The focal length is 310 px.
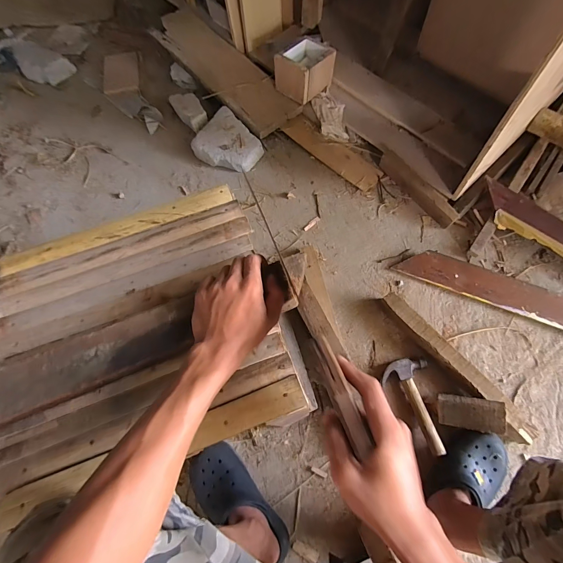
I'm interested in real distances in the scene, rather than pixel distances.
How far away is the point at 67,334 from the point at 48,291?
0.248ft

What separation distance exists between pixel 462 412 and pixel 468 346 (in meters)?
0.190

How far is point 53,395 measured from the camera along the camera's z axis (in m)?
0.375

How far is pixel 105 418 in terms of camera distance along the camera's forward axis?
392mm

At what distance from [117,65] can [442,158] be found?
129.4 centimetres

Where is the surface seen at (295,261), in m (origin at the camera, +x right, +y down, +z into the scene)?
(0.020, -0.025, 0.416)

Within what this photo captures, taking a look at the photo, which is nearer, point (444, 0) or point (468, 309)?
point (468, 309)

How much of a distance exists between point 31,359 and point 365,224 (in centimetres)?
82.9

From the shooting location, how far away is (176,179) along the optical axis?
3.514 ft

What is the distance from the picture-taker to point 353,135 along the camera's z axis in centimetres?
105.9

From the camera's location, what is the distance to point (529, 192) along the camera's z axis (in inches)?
33.84

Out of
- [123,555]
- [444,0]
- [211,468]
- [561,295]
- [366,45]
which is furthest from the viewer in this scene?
[366,45]

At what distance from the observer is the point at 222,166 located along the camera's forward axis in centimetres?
103.9

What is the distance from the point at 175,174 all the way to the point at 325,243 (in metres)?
0.567

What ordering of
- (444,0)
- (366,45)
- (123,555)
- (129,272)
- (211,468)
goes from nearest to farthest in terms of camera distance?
(123,555), (129,272), (211,468), (444,0), (366,45)

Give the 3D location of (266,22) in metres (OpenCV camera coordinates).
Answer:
(-0.050, -0.926, 1.165)

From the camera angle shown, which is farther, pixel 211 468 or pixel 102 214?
pixel 102 214

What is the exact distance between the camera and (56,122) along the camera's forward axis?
48.22 inches

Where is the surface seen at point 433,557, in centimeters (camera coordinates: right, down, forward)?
(12.0, 21.7, 23.3)

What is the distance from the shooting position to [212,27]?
1.213 m

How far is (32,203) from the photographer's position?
42.93 inches

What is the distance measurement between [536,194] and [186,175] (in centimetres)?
105.7

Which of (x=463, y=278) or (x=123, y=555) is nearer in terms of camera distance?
(x=123, y=555)
